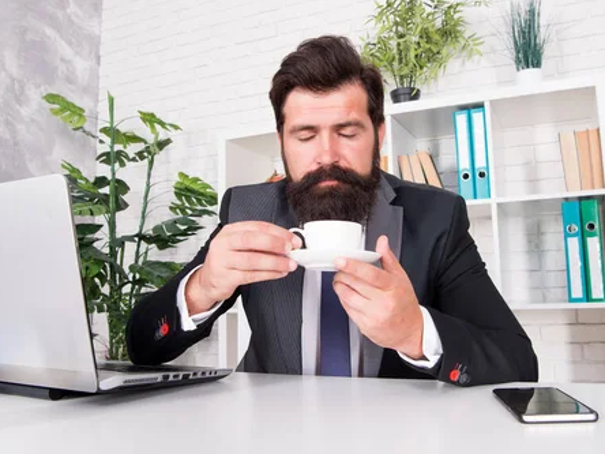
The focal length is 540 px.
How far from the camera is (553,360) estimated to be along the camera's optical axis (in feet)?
7.47

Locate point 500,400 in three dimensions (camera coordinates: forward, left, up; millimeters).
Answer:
(704, -263, -229)

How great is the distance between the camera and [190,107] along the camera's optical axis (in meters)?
3.35

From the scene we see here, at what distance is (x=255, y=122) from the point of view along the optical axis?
3.12 m

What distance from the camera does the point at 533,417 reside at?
1.89ft

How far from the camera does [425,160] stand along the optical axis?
228cm

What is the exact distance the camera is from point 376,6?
8.71 ft

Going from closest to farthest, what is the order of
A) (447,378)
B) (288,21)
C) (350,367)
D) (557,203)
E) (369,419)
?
(369,419) → (447,378) → (350,367) → (557,203) → (288,21)

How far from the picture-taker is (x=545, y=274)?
231 centimetres

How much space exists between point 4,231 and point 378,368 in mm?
794

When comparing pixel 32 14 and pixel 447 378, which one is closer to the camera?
pixel 447 378

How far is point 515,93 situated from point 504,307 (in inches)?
47.3

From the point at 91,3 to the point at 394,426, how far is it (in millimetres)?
3818

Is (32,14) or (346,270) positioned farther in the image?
(32,14)

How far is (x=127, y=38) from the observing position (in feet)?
11.9

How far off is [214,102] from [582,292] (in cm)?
227

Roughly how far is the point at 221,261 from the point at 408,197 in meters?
0.68

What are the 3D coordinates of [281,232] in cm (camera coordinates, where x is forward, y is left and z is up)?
(84, 3, -1)

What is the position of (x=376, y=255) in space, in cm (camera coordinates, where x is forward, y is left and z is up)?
(77, -11, -4)

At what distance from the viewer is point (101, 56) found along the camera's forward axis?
12.2ft

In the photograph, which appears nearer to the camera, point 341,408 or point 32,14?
point 341,408

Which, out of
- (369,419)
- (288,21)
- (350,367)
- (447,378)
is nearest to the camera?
(369,419)

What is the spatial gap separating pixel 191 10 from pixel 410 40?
167cm
